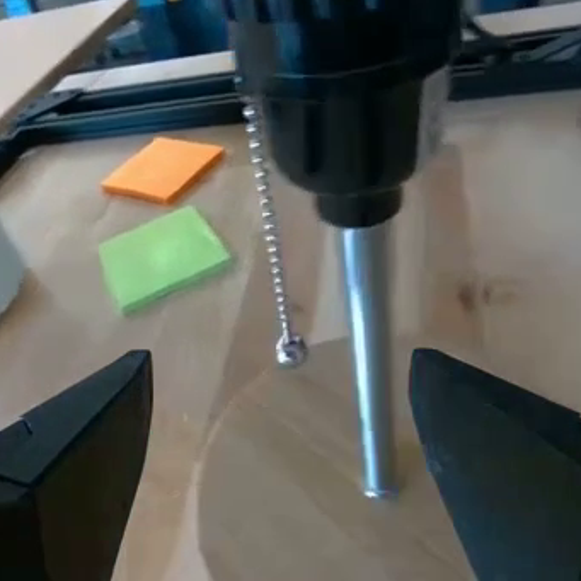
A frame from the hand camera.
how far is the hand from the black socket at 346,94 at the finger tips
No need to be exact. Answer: About 2 in.
